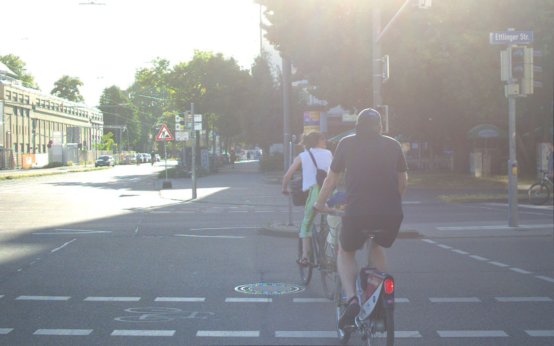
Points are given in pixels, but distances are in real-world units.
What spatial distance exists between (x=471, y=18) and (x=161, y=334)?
27.9m

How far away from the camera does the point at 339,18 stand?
126ft

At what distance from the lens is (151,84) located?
70.7 metres

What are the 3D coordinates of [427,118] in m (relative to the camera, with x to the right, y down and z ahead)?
(6.19, -2.05, 40.14)

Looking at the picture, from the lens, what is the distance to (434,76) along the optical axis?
3580 centimetres

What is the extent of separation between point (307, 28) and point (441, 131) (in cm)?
692

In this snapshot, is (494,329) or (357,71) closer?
(494,329)

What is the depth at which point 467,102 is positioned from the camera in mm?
40262

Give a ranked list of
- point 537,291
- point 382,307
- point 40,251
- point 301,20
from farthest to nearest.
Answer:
point 301,20 → point 40,251 → point 537,291 → point 382,307

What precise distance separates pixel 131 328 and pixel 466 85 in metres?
28.7

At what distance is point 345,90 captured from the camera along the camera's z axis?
37.6 metres

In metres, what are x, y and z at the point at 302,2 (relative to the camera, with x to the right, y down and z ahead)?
(1.09, -6.62, 39.37)

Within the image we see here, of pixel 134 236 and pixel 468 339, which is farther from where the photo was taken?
pixel 134 236

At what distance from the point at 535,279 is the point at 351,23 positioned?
27.2 m

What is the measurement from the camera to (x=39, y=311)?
31.2ft

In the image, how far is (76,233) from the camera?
58.6 ft

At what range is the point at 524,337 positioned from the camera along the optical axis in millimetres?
8187

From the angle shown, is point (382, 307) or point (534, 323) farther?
point (534, 323)

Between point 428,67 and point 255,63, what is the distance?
4145 cm

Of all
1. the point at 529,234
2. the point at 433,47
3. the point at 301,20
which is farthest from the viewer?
the point at 301,20

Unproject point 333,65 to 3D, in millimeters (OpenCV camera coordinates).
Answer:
(2215, -3965, 37701)

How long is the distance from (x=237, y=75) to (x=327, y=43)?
102 ft

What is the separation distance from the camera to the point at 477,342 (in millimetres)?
7984
